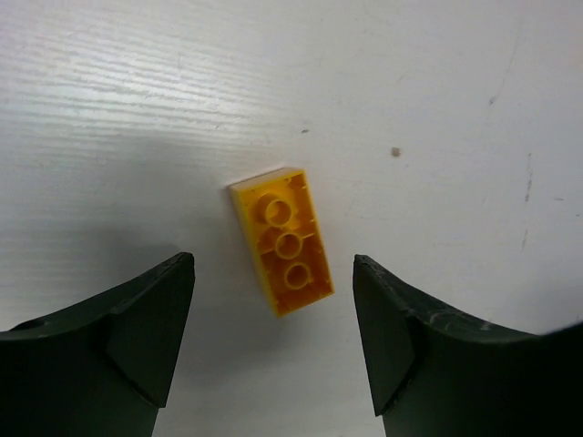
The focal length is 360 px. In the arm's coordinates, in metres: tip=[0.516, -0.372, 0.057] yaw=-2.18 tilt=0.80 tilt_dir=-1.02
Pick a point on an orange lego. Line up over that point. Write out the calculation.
Orange lego: at (271, 200)
Going straight down, the gripper lands at: (261, 253)
Gap right in the picture ≈ 0.004 m
Gap up in the picture ≈ 0.025 m
Picture right, in the arm's axes = (cos(yaw), sin(yaw)) = (cos(-2.18), sin(-2.18)) = (-0.572, -0.820)
Picture up, in the arm's axes = (-sin(yaw), cos(yaw)) = (0.820, -0.572)
Move = gap right × picture right + gap up × picture up = 0.004 × (-0.572, -0.820) + 0.025 × (0.820, -0.572) = (0.018, -0.018) m
Target = tip + move = (0.516, -0.372) + (0.018, -0.018) = (0.534, -0.390) m
Length of the move = √(0.018² + (-0.018)²) = 0.025 m
Lined up before moving (within 0.02 m)? 0.025 ≥ 0.02, so no
